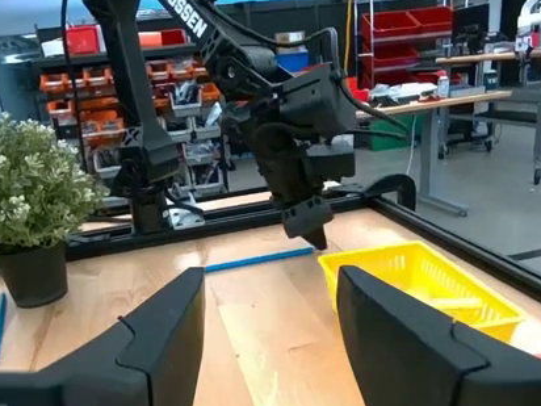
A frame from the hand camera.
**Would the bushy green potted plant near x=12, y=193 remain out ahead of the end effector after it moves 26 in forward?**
no

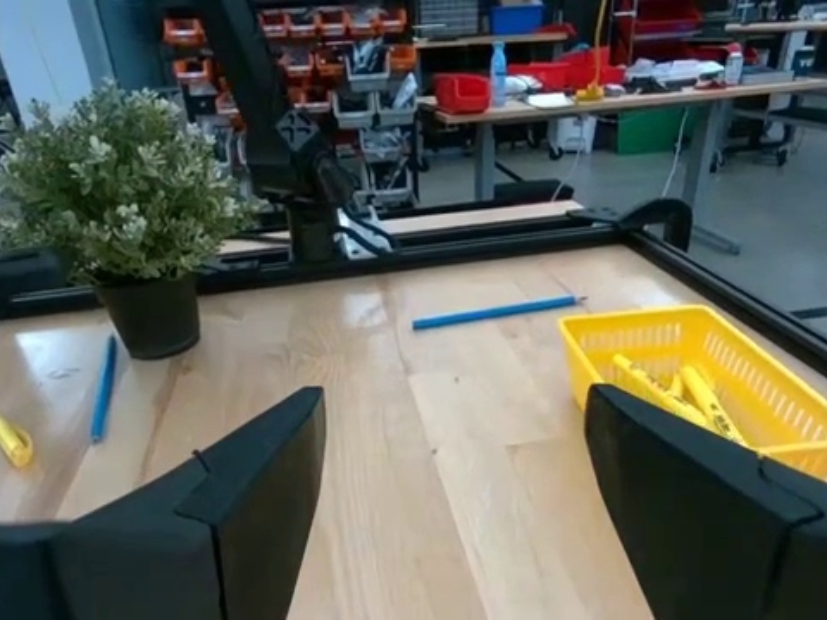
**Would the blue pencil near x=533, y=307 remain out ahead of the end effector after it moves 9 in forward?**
yes

